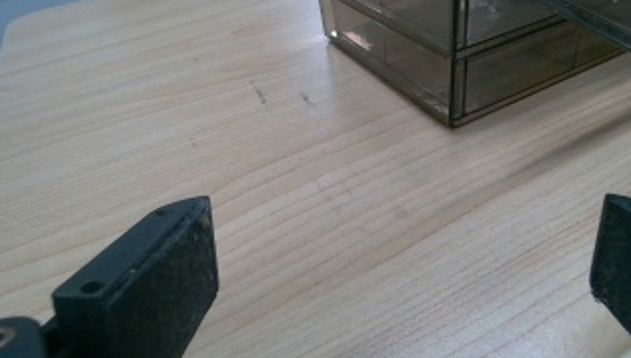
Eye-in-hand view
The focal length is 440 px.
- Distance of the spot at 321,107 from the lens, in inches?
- 9.1 in
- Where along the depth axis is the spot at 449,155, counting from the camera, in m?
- 0.187 m
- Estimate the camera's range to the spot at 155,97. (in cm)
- 26.8 cm
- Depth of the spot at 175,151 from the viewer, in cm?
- 22.2 cm
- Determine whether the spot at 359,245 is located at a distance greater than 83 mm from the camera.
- yes
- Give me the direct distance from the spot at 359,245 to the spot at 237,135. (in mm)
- 98 mm
